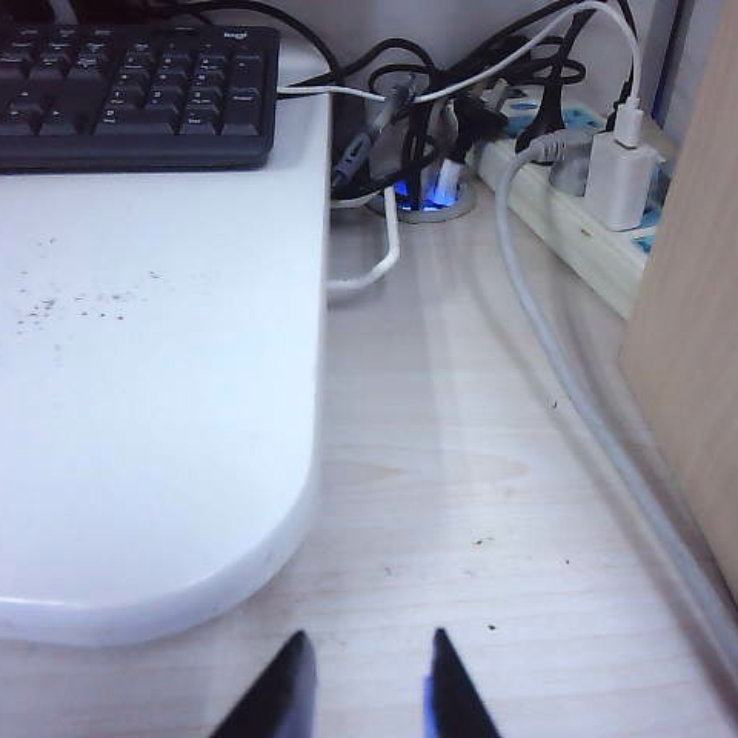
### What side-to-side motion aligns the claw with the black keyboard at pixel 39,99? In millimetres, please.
left 195 millimetres

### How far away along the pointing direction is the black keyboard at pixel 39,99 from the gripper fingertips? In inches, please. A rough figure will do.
12 inches

